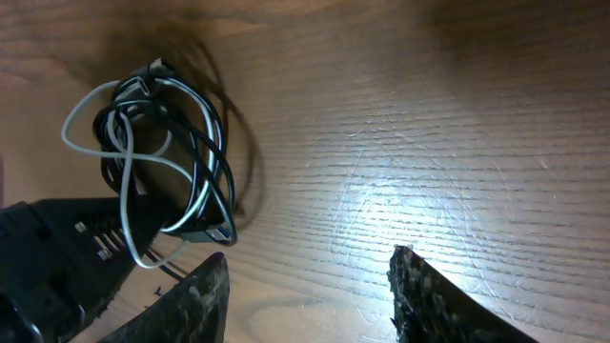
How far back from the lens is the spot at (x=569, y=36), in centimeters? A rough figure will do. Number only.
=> 12
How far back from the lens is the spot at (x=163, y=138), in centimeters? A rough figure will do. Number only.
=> 24
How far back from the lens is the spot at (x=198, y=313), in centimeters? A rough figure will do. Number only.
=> 7
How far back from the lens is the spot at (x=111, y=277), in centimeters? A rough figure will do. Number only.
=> 17
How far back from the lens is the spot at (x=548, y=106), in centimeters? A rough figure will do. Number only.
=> 13
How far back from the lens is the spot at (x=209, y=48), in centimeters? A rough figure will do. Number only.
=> 20
